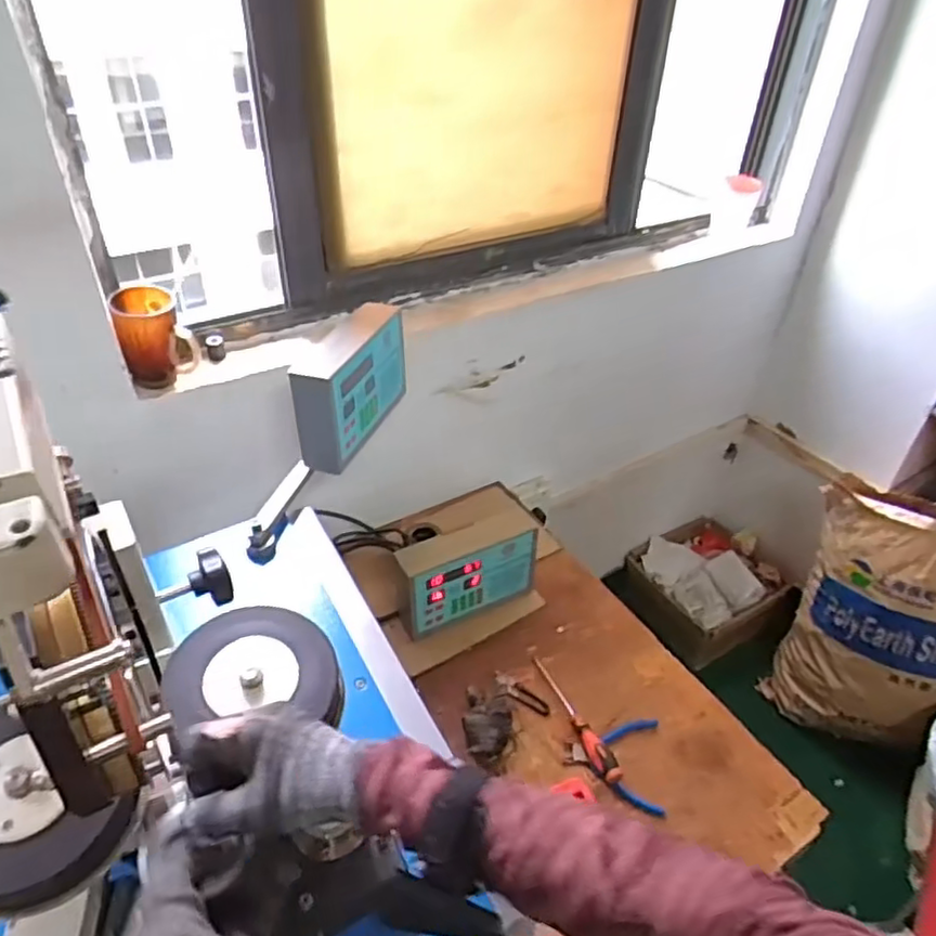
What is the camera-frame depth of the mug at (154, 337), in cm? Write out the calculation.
Opposite edges: (129, 285), (168, 388)
Real size across the line of sight ≈ 14.7 cm
Size in the image = √((168 − 129)² + (388 − 285)²) = 110 px
Focal length ≈ 700 px
Depth = focal length × real size ÷ size in the image = 700 × 14.7 ÷ 110 = 93.5 cm
